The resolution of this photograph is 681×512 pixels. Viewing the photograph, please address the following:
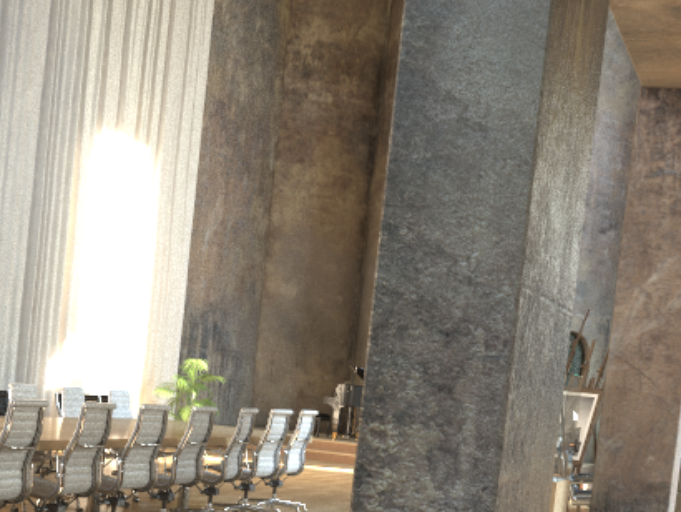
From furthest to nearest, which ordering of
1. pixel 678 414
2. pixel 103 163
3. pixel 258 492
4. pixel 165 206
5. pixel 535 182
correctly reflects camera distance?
pixel 165 206, pixel 103 163, pixel 258 492, pixel 678 414, pixel 535 182

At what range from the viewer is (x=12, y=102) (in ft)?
59.0

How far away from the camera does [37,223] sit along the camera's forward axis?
18.6 m

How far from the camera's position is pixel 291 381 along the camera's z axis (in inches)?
1078

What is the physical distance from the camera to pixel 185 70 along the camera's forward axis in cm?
2287

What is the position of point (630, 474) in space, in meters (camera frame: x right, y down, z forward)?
(2.32, 1.75, 11.71)

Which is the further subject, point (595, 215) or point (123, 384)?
point (595, 215)

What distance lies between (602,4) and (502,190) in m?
1.23

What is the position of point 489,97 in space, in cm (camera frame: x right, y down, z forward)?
(43, -45, 445)

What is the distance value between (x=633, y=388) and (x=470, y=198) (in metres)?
7.71

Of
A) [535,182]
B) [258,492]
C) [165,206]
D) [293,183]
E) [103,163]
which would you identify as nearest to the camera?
[535,182]

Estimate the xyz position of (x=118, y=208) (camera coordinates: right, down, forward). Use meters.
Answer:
(-3.15, -0.65, 20.93)

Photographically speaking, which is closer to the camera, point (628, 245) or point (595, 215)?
point (628, 245)

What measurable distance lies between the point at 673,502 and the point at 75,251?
10082mm

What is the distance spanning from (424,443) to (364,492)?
0.24 meters

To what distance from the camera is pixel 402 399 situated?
4.42 metres

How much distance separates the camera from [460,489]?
4336mm

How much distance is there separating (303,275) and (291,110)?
9.83ft

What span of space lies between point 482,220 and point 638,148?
786cm

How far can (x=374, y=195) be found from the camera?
28066 millimetres

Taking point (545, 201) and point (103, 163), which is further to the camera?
point (103, 163)

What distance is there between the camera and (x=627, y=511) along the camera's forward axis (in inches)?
460

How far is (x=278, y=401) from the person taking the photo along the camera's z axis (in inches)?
1073
